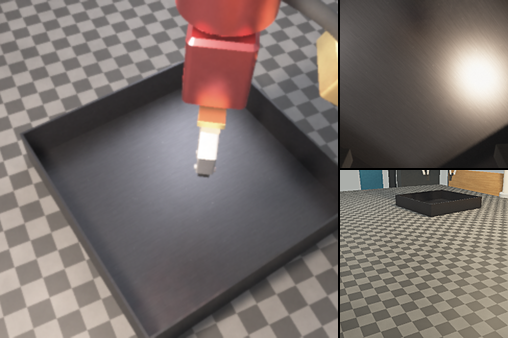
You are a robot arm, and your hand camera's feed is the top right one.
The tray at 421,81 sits 10.7 cm from the gripper's fingertips.
